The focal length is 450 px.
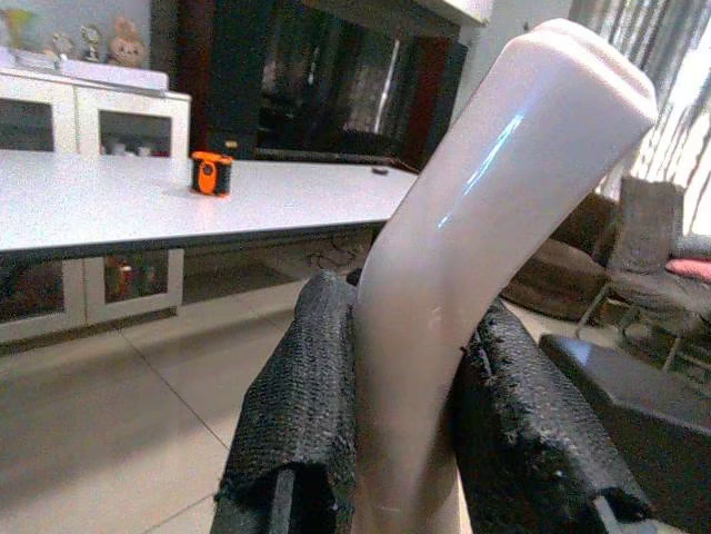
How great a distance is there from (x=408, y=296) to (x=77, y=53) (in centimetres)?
179.1

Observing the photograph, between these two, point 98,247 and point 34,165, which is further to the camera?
point 34,165

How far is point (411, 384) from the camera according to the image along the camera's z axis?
0.07 metres

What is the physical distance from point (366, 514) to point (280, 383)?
38 millimetres

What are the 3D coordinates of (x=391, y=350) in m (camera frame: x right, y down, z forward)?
(0.006, 0.014, 0.073)

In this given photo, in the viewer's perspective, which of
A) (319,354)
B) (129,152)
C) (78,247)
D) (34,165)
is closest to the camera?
(319,354)

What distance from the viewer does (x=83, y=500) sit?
0.91 meters

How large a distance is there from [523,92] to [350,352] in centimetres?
4.7

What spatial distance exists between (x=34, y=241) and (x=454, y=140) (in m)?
0.65

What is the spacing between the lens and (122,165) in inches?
40.16

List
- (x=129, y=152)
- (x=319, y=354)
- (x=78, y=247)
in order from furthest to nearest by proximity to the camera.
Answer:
(x=129, y=152)
(x=78, y=247)
(x=319, y=354)

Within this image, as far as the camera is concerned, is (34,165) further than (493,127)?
Yes

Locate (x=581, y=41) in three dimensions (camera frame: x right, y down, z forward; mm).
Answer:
(34, -33, 67)

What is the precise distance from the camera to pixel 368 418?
0.254ft

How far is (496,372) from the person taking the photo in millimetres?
66

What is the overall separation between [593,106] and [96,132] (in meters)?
1.47

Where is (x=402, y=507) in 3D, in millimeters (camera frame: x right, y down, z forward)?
(8, 43, 79)

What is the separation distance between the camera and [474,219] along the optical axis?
0.07 metres

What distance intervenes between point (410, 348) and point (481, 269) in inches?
0.66

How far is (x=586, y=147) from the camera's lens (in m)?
0.07

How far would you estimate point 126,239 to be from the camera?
0.63 m

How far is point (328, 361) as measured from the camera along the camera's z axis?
0.07 m

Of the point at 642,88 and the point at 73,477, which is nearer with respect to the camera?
the point at 642,88
